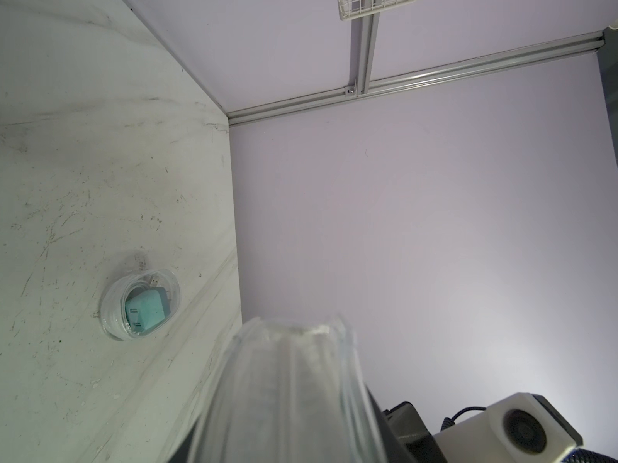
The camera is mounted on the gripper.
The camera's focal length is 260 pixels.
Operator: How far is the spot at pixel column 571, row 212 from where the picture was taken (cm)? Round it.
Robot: 67
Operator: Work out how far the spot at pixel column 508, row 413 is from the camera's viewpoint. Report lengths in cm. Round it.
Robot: 19
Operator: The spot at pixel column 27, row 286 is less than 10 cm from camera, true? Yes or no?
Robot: No.
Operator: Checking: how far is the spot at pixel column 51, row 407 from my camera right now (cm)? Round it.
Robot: 24
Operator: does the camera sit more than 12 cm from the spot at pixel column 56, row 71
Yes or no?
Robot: Yes.
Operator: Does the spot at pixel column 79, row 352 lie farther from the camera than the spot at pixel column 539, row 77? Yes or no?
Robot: No.
